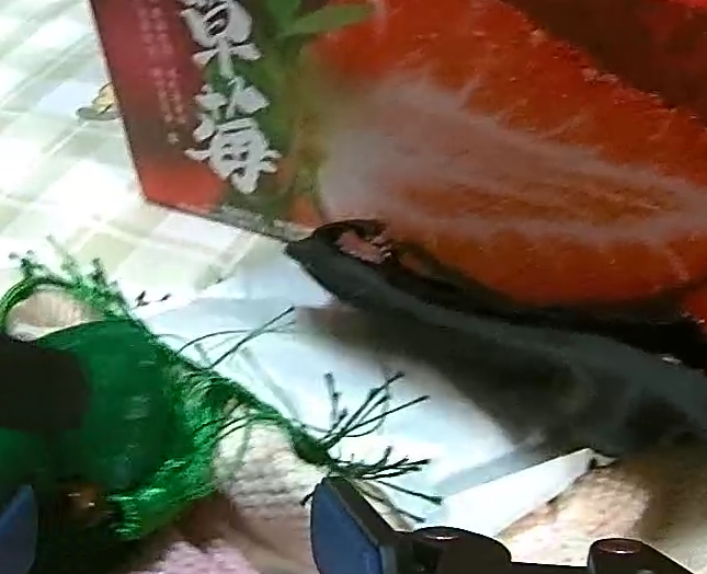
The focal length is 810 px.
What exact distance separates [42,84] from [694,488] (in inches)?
15.70

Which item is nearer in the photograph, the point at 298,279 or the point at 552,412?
the point at 552,412

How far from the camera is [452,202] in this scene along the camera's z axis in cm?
26.8

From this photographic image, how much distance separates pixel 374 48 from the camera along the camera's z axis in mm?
242

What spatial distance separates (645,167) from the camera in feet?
0.737

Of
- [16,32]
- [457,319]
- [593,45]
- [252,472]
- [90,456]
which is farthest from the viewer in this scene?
[16,32]

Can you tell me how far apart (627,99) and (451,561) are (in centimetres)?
15.8

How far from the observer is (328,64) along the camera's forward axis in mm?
254

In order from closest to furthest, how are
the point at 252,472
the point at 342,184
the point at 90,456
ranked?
1. the point at 90,456
2. the point at 252,472
3. the point at 342,184

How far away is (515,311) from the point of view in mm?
274

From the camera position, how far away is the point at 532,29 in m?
0.214

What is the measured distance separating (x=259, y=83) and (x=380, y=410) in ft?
0.396

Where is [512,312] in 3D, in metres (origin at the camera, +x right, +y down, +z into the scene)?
(0.054, 0.008, 0.274)

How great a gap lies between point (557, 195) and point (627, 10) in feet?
0.217

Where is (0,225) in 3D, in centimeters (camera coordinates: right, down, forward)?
(-15.8, -2.9, 34.4)

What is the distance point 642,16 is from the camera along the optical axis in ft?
0.642

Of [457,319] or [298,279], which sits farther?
[298,279]

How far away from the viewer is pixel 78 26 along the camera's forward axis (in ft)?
1.622

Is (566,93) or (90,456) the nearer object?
(90,456)

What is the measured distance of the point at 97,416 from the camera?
0.547 feet

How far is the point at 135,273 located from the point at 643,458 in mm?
203

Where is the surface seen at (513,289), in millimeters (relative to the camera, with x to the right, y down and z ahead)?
(55, 1, 279)

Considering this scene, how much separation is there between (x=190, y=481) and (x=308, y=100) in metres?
0.141
